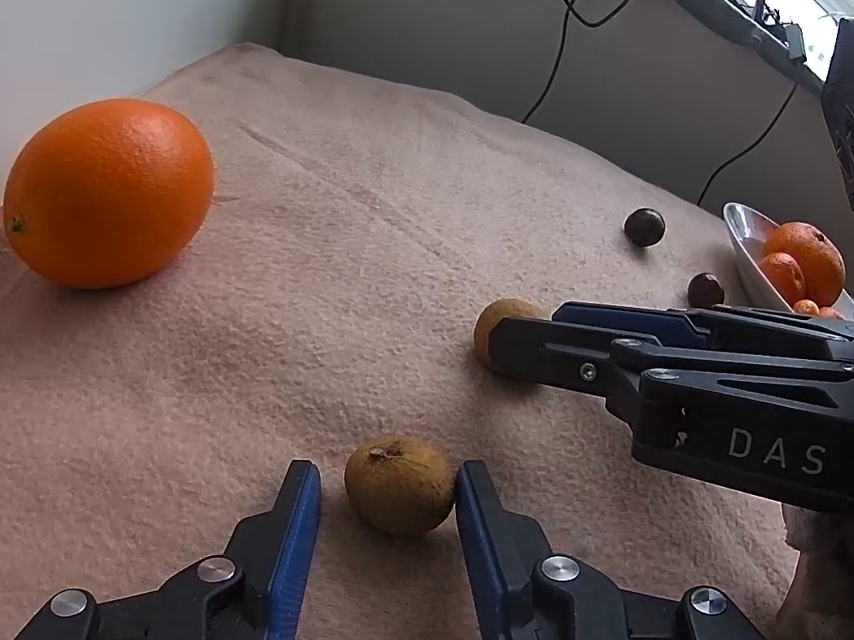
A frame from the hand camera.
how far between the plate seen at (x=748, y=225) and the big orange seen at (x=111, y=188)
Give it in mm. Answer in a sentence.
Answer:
Between the plate seen at (x=748, y=225) and the big orange seen at (x=111, y=188), the distance is 412 millimetres.
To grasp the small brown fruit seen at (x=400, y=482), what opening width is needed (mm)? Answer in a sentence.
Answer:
To grasp the small brown fruit seen at (x=400, y=482), the gripper must open about 26 millimetres.
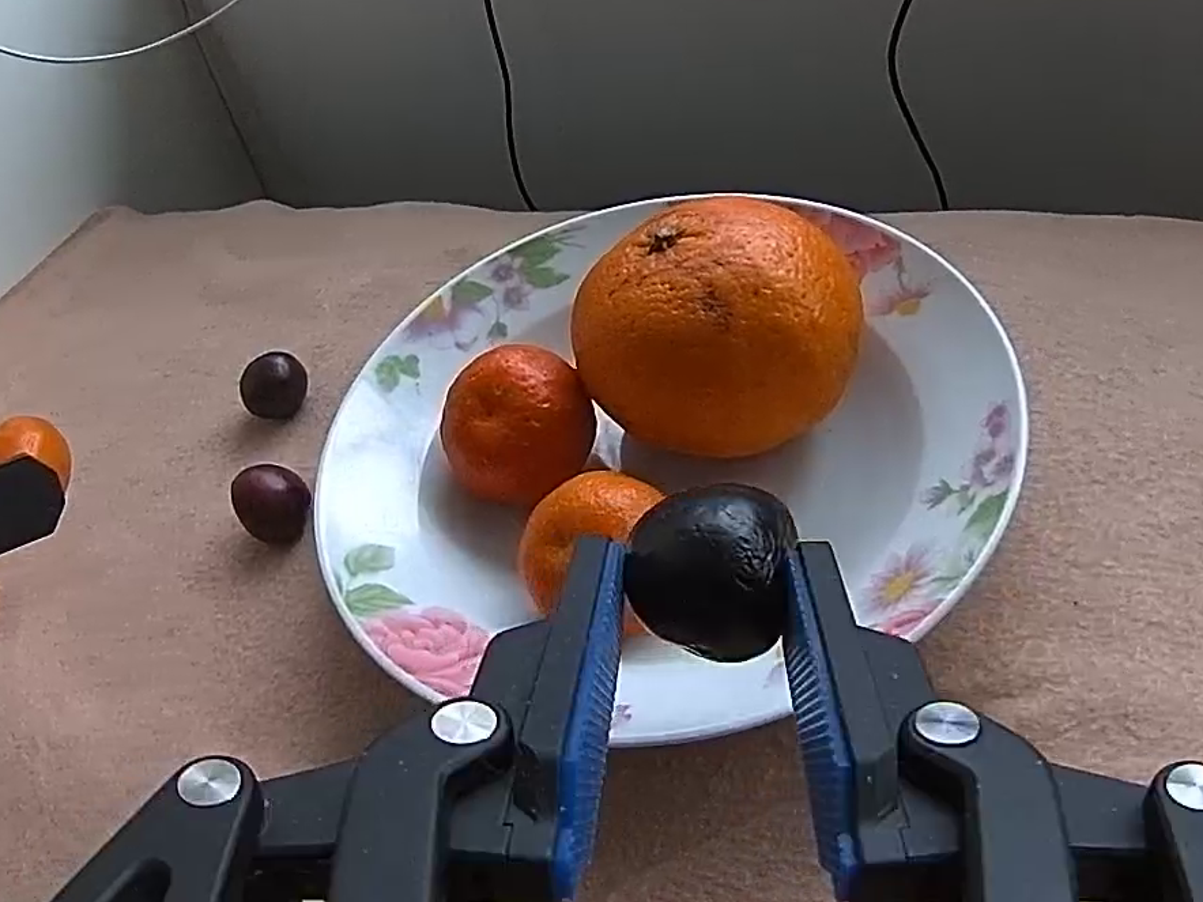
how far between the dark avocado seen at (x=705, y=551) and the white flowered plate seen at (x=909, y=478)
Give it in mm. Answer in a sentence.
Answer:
Between the dark avocado seen at (x=705, y=551) and the white flowered plate seen at (x=909, y=478), the distance is 92 millimetres.
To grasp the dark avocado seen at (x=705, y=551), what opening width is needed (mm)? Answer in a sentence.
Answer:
To grasp the dark avocado seen at (x=705, y=551), the gripper must open about 23 millimetres.
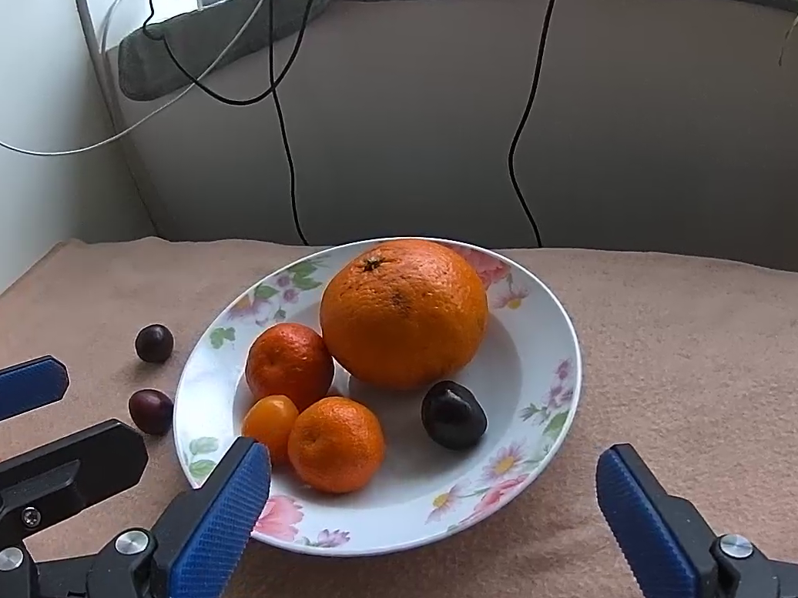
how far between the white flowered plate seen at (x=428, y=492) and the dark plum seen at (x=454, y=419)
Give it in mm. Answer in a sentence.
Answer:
Between the white flowered plate seen at (x=428, y=492) and the dark plum seen at (x=454, y=419), the distance is 31 millimetres.
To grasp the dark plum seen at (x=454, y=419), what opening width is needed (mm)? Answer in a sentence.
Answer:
To grasp the dark plum seen at (x=454, y=419), the gripper must open about 28 millimetres.
